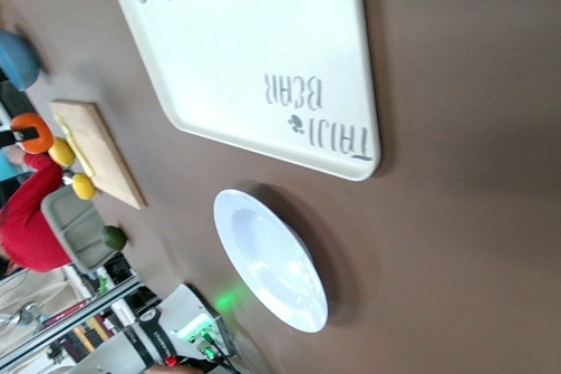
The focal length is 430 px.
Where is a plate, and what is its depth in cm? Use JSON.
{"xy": [266, 252], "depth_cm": 61.4}
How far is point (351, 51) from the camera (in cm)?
32.0
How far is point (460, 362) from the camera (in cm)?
43.4
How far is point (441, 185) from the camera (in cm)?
33.2
